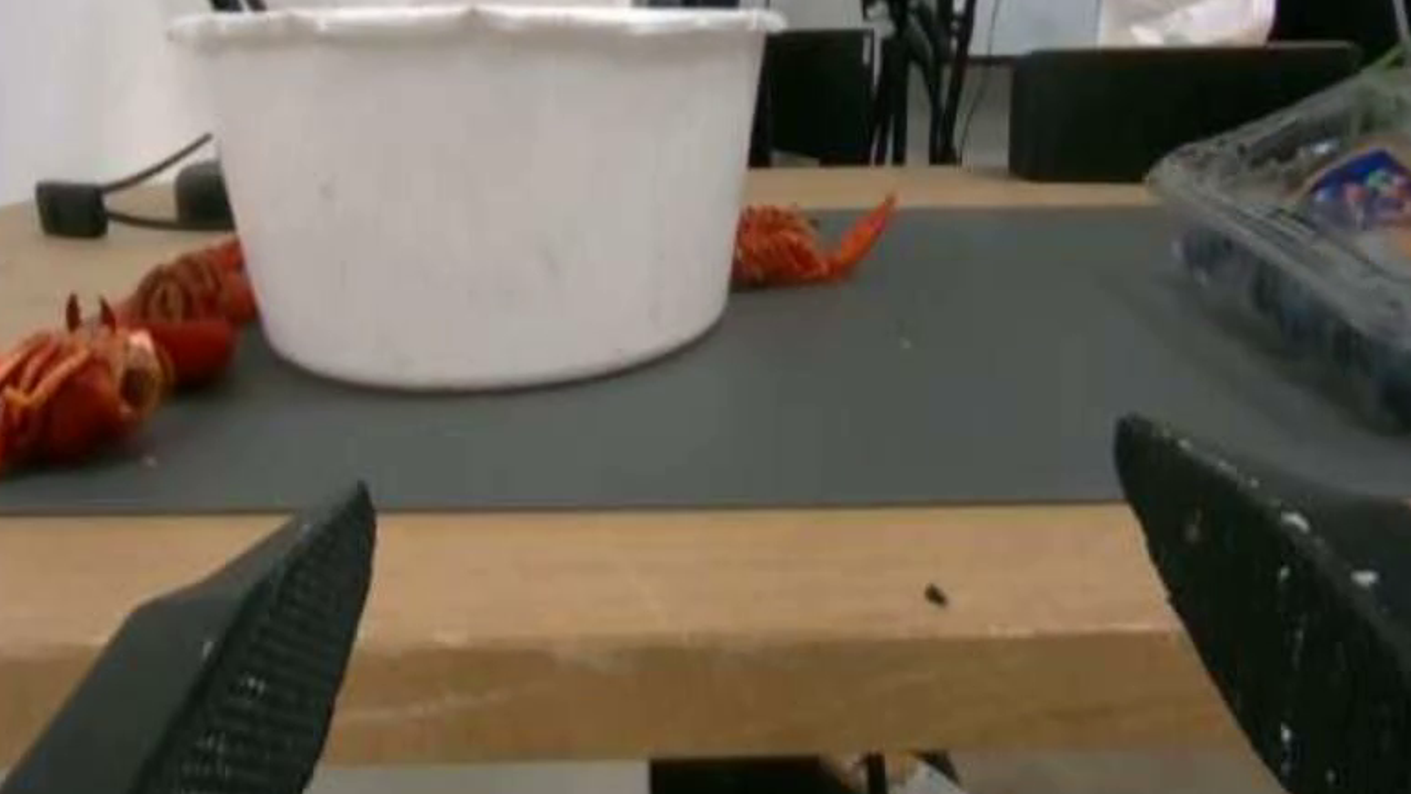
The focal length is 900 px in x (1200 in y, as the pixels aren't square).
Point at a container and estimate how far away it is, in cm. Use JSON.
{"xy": [484, 197], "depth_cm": 26.8}
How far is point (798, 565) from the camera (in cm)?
19.9
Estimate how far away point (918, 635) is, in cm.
17.7
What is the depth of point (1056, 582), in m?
0.190
